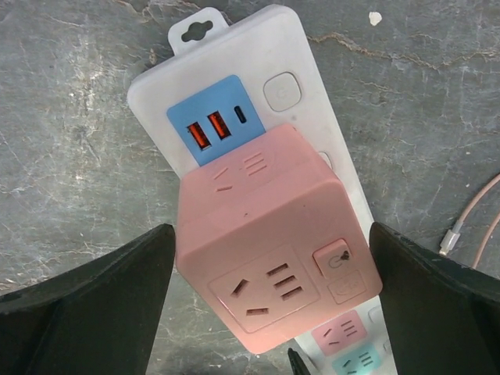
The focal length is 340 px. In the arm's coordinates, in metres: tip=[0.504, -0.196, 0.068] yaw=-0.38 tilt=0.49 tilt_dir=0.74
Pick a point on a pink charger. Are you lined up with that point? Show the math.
Pink charger: at (275, 263)
Spot straight below the gripper: (270, 230)
Error right in the picture ≈ -0.006 m
Error up in the picture ≈ 0.009 m (measured parallel to the ground, though from here the point appears below the landing spot)
Picture right, in the arm's axes = (cos(yaw), sin(yaw)) = (cos(-0.38), sin(-0.38)) = (0.929, -0.371)
Picture up, in the arm's axes = (-sin(yaw), cos(yaw)) = (0.371, 0.929)
Move = error right × picture right + error up × picture up = -0.006 × (0.929, -0.371) + 0.009 × (0.371, 0.929) = (-0.002, 0.011) m
Goal = tip + move = (0.504, -0.196) + (-0.002, 0.011) = (0.502, -0.185) m
Distance to move = √((-0.002)² + 0.011²) = 0.011 m
Lined up (within 0.02 m)? 0.011 < 0.02, so yes
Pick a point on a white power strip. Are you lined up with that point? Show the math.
White power strip: at (256, 50)
Spot straight below the gripper: (270, 230)
Error right in the picture ≈ 0.000 m
Error up in the picture ≈ 0.072 m
Picture right, in the arm's axes = (cos(yaw), sin(yaw)) = (cos(-0.38), sin(-0.38)) = (0.929, -0.371)
Picture up, in the arm's axes = (-sin(yaw), cos(yaw)) = (0.371, 0.929)
Move = error right × picture right + error up × picture up = 0.000 × (0.929, -0.371) + 0.072 × (0.371, 0.929) = (0.027, 0.067) m
Goal = tip + move = (0.504, -0.196) + (0.027, 0.067) = (0.531, -0.129) m
Distance to move = √(0.027² + 0.067²) = 0.072 m
Lined up (within 0.02 m)? 0.072 ≥ 0.02, so no
